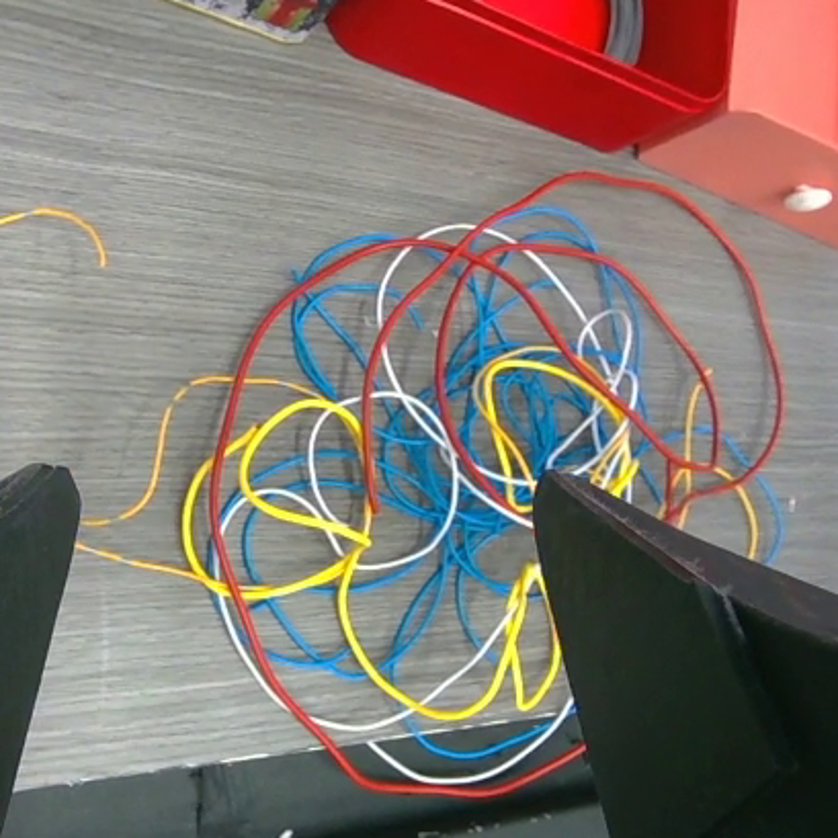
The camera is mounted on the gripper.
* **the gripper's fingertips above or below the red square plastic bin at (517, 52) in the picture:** Below.
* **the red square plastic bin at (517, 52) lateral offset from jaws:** Right: 3.4 inches.
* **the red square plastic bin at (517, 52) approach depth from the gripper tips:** 9.5 inches.
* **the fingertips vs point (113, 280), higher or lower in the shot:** Lower.
